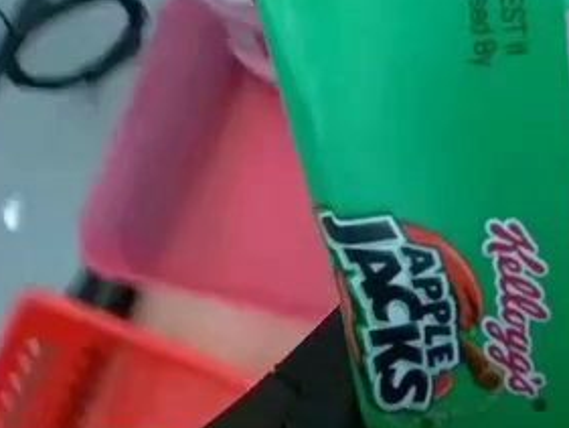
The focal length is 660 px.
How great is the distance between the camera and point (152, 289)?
0.982 feet

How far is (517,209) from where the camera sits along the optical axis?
0.059 metres

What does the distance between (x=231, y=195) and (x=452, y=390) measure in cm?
23.9

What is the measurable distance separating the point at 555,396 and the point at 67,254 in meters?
1.400

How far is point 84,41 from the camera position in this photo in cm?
150.8

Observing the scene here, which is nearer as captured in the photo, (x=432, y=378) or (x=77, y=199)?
(x=432, y=378)

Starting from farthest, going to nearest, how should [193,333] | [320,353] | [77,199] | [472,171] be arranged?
[77,199], [193,333], [320,353], [472,171]

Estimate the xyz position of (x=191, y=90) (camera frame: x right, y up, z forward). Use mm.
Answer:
(-39, 53, 293)

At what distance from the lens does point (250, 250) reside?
28.9 centimetres

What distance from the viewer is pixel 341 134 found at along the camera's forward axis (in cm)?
6.1

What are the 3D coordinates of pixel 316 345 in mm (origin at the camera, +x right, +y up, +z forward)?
(4, -17, 84)

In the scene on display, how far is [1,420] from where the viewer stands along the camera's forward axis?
0.853 ft

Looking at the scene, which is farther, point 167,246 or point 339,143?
point 167,246

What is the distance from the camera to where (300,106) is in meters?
0.063

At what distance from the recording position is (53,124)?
4.921 ft

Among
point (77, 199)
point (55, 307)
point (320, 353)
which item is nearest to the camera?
point (320, 353)

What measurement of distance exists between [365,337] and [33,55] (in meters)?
1.616

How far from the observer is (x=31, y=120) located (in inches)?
60.03

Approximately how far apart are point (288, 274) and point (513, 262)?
22.1 centimetres

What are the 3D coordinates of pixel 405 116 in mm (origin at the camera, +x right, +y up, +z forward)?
(11, 9, 59)

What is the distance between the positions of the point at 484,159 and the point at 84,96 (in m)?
1.522
